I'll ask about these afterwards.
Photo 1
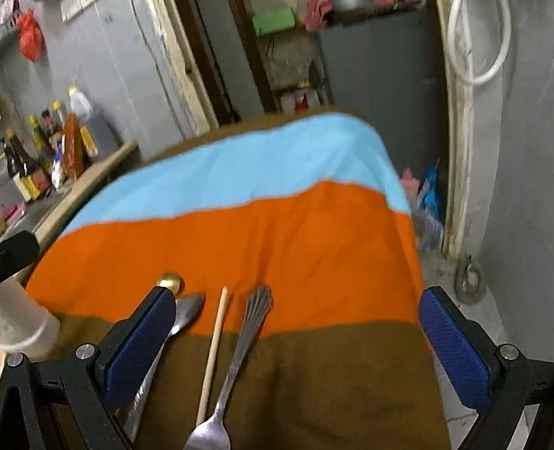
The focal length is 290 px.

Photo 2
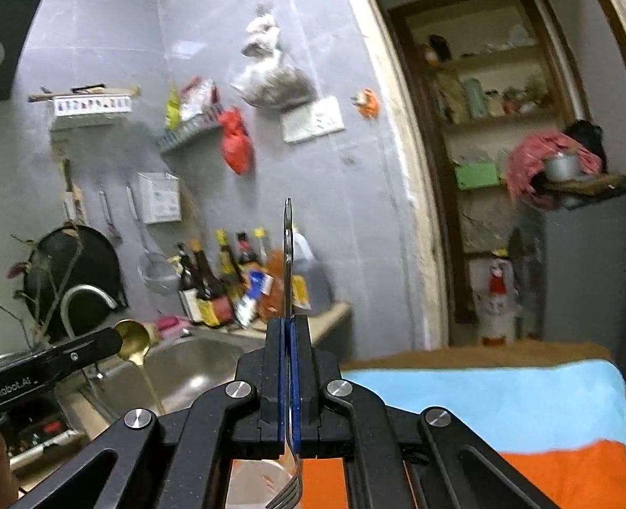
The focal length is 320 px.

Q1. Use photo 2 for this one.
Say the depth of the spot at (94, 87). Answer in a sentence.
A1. By my estimate, the spot at (94, 87) is 74.9 cm from the camera.

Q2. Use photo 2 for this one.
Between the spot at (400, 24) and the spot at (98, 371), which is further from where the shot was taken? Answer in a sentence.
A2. Of the spot at (98, 371) and the spot at (400, 24), the one sitting further away is the spot at (400, 24).

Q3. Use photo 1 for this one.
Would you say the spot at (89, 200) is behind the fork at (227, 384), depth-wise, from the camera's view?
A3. yes

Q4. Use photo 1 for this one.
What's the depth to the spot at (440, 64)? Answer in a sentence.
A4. Measured from the camera, the spot at (440, 64) is 62.2 cm away.

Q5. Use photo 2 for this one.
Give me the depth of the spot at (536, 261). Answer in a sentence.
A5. Along the camera's viewing axis, the spot at (536, 261) is 105.0 cm out.

